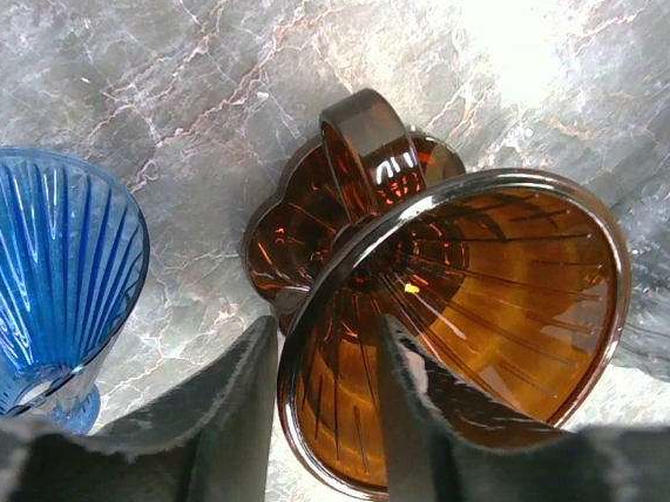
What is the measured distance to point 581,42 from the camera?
20.2 centimetres

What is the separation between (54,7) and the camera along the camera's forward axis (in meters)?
0.143

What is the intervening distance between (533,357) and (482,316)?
2.2 centimetres

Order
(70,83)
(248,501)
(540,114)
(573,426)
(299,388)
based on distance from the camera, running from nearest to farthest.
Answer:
(248,501) → (299,388) → (70,83) → (540,114) → (573,426)

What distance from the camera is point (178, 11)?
0.153 meters

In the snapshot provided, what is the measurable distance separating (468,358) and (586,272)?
0.174ft

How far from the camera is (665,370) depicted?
0.221 meters

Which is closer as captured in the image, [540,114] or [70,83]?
[70,83]

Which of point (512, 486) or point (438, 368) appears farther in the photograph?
point (438, 368)

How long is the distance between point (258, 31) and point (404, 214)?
9.1cm

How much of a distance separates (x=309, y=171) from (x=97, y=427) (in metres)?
0.137

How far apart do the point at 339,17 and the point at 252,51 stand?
0.031m

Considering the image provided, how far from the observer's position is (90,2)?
0.146m

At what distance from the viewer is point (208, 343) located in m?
0.205

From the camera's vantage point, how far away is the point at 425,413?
7.9 centimetres

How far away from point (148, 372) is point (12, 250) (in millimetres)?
70

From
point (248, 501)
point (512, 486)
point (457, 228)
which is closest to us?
point (512, 486)

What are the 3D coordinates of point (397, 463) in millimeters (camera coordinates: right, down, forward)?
(14, 46, 109)

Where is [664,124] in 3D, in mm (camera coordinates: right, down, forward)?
(151, -58, 233)

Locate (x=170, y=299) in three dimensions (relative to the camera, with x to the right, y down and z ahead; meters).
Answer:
(-0.062, 0.019, 0.191)

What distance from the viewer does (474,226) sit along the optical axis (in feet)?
0.553

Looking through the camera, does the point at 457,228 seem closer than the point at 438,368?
No

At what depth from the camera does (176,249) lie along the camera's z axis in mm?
184
